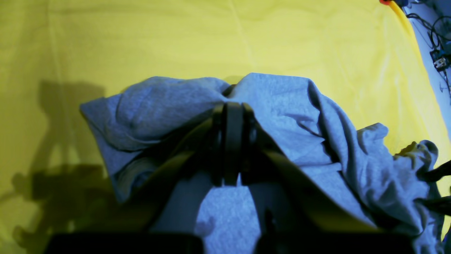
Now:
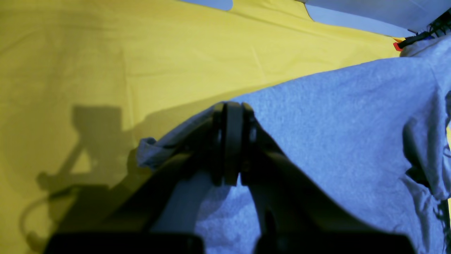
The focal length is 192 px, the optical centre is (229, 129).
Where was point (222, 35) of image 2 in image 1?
out of view
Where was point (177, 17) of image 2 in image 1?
out of view
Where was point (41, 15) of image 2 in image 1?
out of view
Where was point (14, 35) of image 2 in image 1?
out of view
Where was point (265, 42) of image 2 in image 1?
out of view
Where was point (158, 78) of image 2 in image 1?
[98, 22]
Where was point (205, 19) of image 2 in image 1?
out of view
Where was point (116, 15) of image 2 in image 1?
out of view
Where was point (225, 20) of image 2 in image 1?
out of view
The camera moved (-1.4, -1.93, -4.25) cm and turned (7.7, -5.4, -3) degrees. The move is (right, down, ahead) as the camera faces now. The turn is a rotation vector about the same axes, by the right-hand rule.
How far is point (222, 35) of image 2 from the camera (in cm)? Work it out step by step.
Match in image 1: out of view, so can't triangulate
Depth ≈ 33.1 cm
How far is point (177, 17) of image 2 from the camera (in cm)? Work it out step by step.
Match in image 1: out of view, so can't triangulate
Depth ≈ 31.4 cm
